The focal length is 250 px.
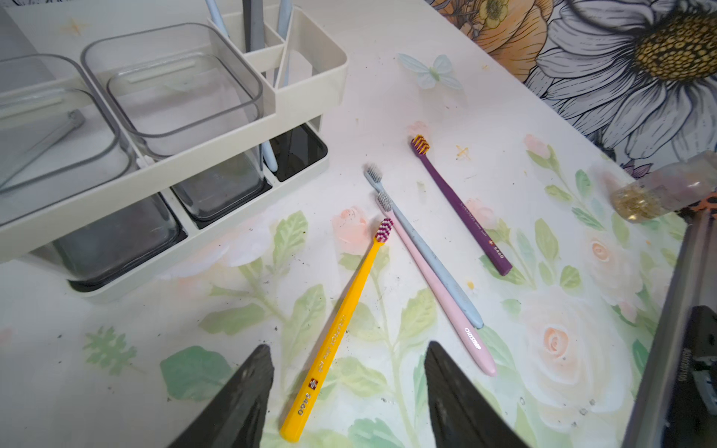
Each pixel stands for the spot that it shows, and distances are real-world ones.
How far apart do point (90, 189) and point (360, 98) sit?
302 mm

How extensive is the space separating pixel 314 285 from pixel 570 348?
26.1 centimetres

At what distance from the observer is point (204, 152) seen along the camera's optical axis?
0.145m

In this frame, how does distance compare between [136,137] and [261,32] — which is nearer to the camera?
[136,137]

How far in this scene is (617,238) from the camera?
0.337m

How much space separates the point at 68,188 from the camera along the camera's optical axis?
11.6 centimetres

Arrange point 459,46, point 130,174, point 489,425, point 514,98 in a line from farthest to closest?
point 459,46
point 514,98
point 130,174
point 489,425

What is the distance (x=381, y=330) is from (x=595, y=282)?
0.899 ft

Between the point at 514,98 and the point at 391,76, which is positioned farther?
the point at 514,98

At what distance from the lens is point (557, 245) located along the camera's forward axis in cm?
30.7

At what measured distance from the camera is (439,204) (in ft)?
0.966

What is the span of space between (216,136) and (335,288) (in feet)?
0.473

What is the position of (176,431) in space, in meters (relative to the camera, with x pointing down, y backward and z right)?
(0.129, -0.161, -0.111)

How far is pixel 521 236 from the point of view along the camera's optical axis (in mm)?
302

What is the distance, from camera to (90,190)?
0.120m

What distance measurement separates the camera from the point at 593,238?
328mm

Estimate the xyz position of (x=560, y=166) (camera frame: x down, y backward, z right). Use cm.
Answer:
(-7.2, -38.3, 32.0)
